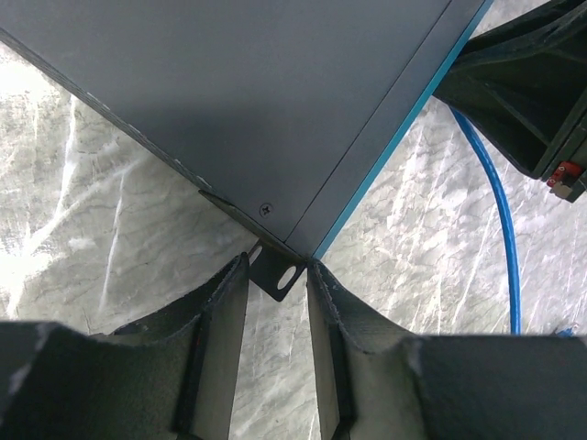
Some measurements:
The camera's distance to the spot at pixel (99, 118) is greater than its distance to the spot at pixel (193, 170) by 2.6 centimeters.
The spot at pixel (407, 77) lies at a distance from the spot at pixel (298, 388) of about 18.1 centimeters.
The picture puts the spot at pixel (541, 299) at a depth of 35.7 centimeters.
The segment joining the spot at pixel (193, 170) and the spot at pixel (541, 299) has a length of 38.6 centimeters.
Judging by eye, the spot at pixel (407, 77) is 15.2 centimeters from the camera.
